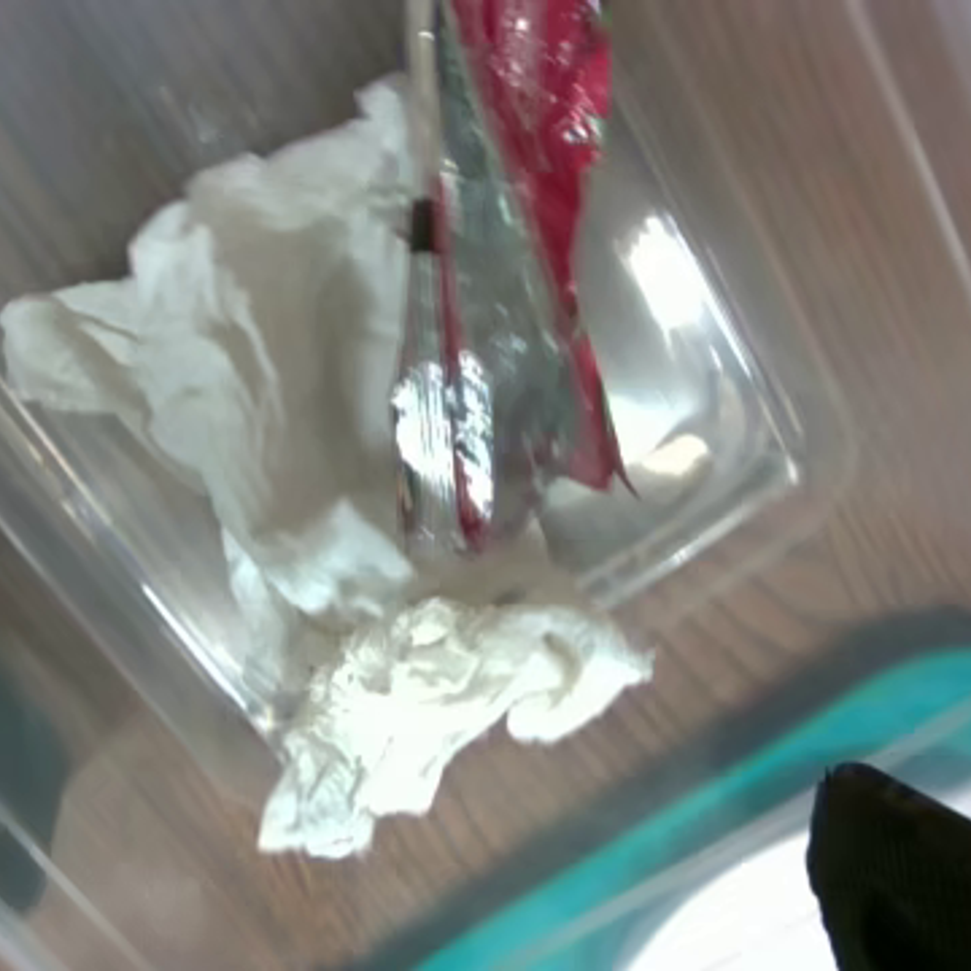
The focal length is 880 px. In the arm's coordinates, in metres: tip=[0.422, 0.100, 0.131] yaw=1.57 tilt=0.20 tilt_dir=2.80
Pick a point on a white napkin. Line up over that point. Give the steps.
White napkin: at (225, 349)
Spot straight below the gripper: (366, 546)
Error right in the image: about -0.026 m
Error up in the image: about 0.039 m
Image right, in the arm's axes = (cos(yaw), sin(yaw)) = (cos(1.57), sin(1.57)) = (0.001, 1.000)
Image up, in the arm's axes = (-sin(yaw), cos(yaw)) = (-1.000, 0.001)
Move = error right * image right + error up * image up = -0.026 * (0.001, 1.000) + 0.039 * (-1.000, 0.001) = (-0.039, -0.026) m
Target = tip + move = (0.422, 0.100) + (-0.039, -0.026) = (0.383, 0.074) m
Distance to move = sqrt((-0.039)^2 + (-0.026)^2) = 0.047 m
Lined up to begin with (within 0.02 m)? 0.047 >= 0.02, so no
